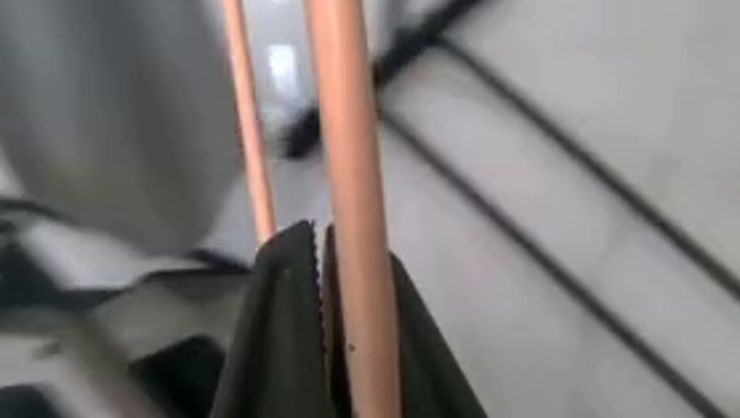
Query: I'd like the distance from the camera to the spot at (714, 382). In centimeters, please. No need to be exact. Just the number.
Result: 109
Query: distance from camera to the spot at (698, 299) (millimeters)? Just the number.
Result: 1129
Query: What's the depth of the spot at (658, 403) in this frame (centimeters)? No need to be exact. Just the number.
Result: 108
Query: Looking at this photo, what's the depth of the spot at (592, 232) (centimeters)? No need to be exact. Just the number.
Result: 116
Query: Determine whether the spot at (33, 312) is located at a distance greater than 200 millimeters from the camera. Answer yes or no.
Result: Yes.
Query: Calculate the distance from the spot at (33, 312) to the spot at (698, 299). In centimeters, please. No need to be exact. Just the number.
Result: 92
